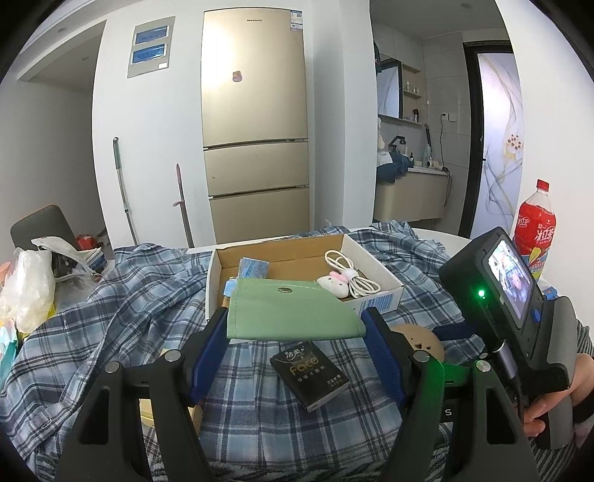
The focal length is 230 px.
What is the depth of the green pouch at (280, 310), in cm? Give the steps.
Physical size ≈ 6.9 cm
Endpoints: (228, 308), (358, 313)
Apparent size = √((358 - 228)² + (313 - 308)²) = 130 px
Distance from the camera = focal length · physical size / apparent size = 230 · 6.9 / 130 = 12.2 cm
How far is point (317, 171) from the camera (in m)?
1.650
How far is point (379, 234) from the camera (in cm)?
43.2
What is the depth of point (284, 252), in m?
0.404
